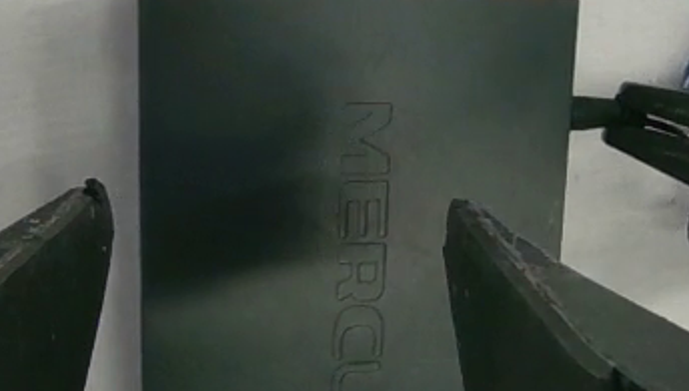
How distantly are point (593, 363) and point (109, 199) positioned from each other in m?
0.151

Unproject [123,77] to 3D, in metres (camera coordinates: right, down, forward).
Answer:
(-0.052, -0.028, 0.202)

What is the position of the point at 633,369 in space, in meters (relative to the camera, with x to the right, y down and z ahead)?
(0.025, 0.015, 0.078)

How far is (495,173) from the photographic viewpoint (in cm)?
20.6

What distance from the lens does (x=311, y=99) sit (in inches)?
7.31

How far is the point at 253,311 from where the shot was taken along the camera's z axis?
0.193 metres

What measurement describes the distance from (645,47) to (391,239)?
0.434ft

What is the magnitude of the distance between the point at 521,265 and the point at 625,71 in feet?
0.622

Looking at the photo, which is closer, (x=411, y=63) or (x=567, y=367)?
(x=567, y=367)

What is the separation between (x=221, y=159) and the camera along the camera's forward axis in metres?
0.182

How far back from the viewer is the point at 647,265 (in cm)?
30.6

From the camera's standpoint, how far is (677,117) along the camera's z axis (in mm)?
205

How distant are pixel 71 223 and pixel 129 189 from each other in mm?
83

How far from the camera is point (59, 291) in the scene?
12.2 centimetres

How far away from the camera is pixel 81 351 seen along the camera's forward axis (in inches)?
5.30

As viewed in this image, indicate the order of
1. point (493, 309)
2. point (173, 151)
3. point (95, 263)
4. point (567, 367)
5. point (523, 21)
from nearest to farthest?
point (567, 367), point (493, 309), point (95, 263), point (173, 151), point (523, 21)

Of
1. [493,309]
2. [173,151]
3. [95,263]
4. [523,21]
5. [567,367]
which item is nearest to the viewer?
[567,367]

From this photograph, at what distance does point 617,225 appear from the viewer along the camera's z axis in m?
0.294

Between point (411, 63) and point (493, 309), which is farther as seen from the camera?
point (411, 63)

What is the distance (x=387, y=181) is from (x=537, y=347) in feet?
0.350

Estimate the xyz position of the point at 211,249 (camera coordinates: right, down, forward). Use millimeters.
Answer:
(-29, 11, 187)

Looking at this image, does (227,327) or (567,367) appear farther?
(227,327)
